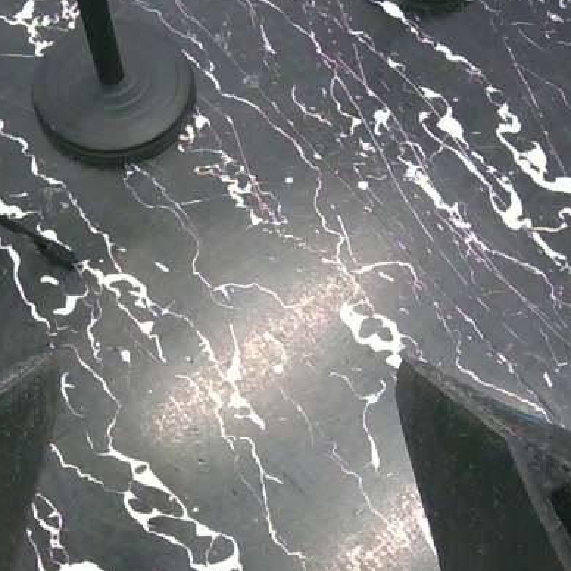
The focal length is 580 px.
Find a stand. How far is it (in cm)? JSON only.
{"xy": [114, 111], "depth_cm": 37.4}
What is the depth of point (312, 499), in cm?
32.2
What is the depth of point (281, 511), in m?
0.32
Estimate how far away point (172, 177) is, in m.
0.38
